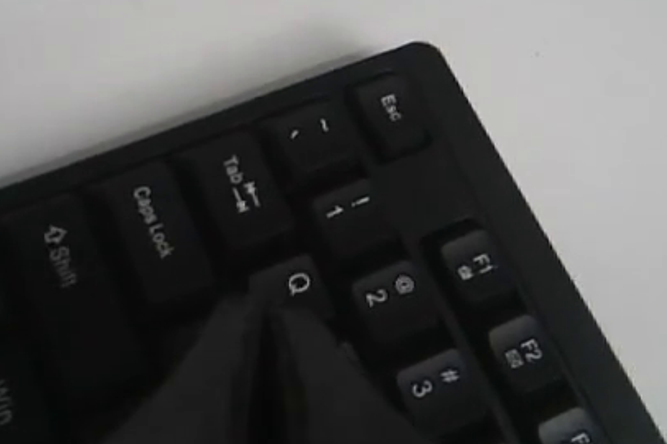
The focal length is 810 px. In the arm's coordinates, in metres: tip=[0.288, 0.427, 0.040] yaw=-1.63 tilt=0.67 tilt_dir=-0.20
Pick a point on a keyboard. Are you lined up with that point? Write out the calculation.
Keyboard: at (0, 326)
Going straight down, the gripper lands at: (228, 405)
Gap right in the picture ≈ -0.045 m
Gap up in the picture ≈ 0.013 m
Picture right, in the arm's axes = (cos(yaw), sin(yaw)) = (cos(-1.63), sin(-1.63)) = (-0.059, -0.998)
Picture up, in the arm's axes = (-sin(yaw), cos(yaw)) = (0.998, -0.059)
Move = gap right × picture right + gap up × picture up = -0.045 × (-0.059, -0.998) + 0.013 × (0.998, -0.059) = (0.016, 0.044) m
New position = tip + move = (0.288, 0.427) + (0.016, 0.044) = (0.304, 0.471) m
Distance to move = √(0.016² + 0.044²) = 0.047 m
Lined up (within 0.02 m)? 0.047 ≥ 0.02, so no
